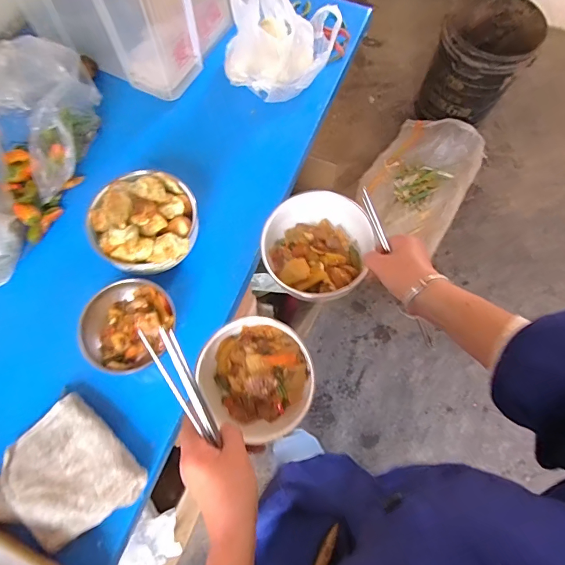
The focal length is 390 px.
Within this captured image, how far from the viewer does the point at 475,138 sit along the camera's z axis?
152.5 centimetres

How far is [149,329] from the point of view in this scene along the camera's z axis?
1.914ft

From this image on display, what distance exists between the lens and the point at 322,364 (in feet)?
4.45

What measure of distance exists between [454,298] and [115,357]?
0.47 m

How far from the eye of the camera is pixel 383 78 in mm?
1716

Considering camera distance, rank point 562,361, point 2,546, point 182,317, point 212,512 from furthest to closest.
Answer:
1. point 182,317
2. point 2,546
3. point 212,512
4. point 562,361

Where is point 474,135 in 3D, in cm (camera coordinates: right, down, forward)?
(73.6, -56.5, 152.3)

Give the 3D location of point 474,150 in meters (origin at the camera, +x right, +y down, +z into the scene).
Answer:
(0.748, -0.516, 1.543)

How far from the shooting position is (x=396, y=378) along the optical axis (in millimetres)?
1333

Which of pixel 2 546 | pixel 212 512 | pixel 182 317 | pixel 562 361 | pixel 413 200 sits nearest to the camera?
pixel 562 361

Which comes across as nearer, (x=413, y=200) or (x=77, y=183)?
(x=77, y=183)

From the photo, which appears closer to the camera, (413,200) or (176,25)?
(176,25)

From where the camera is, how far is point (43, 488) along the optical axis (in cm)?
53.3

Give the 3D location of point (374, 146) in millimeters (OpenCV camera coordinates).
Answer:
(382, -571, 1647)

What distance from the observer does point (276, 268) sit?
61.3 centimetres

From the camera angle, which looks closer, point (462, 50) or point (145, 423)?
point (145, 423)

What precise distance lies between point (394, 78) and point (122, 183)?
4.900ft

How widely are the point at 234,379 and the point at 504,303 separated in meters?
1.54

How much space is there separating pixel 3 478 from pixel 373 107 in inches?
68.94

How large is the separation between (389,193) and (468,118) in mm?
408

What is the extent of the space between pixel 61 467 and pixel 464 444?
115.6 cm

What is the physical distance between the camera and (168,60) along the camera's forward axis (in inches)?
28.84

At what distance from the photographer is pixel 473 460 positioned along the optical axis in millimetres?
1243
